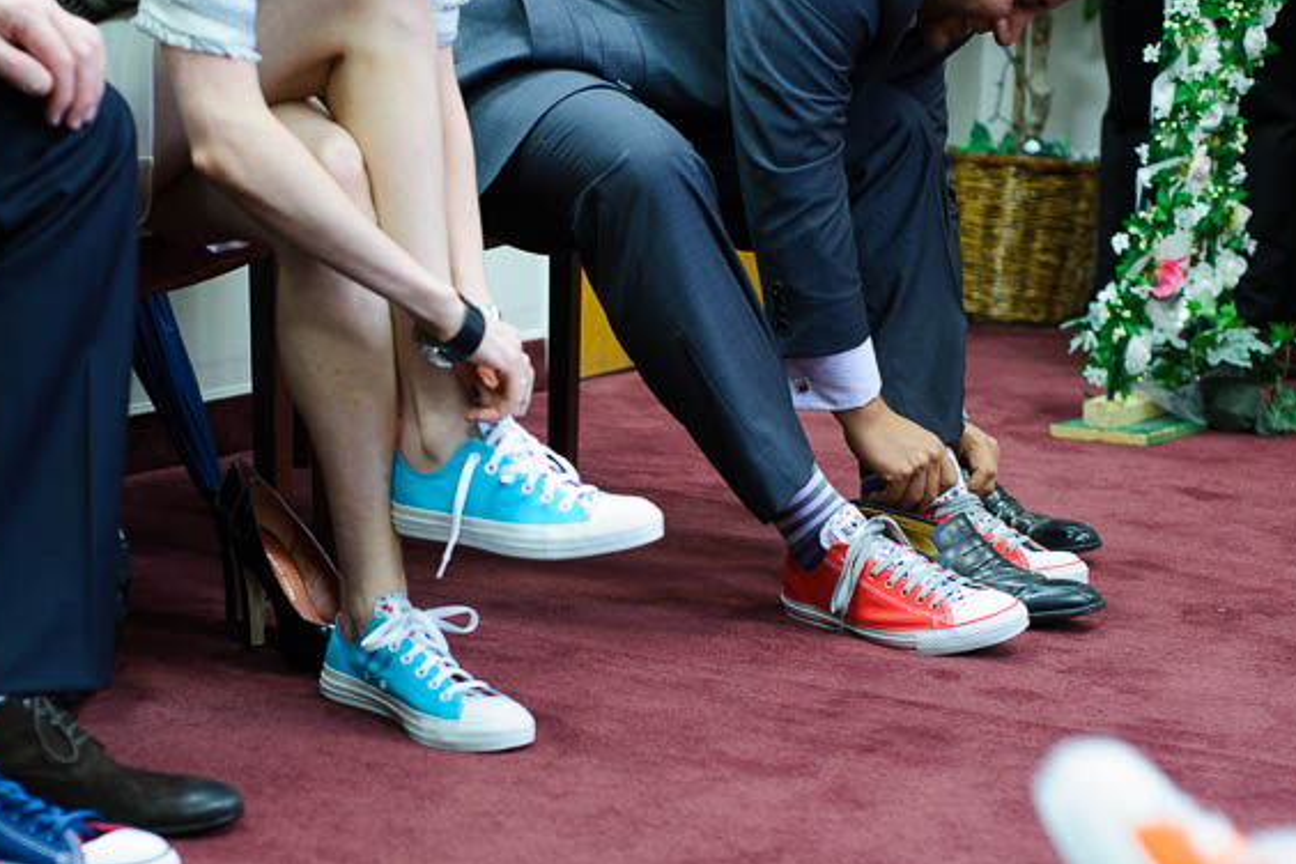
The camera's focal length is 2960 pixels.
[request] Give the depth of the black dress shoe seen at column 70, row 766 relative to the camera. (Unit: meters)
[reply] 2.35
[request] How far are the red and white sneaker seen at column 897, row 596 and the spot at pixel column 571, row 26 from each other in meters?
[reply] 0.70
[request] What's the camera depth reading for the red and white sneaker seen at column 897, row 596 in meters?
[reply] 3.02
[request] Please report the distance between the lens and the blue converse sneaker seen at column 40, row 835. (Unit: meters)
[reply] 2.24
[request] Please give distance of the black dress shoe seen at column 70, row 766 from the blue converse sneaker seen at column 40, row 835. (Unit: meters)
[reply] 0.13
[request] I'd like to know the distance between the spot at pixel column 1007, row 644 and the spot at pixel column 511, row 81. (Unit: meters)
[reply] 0.78
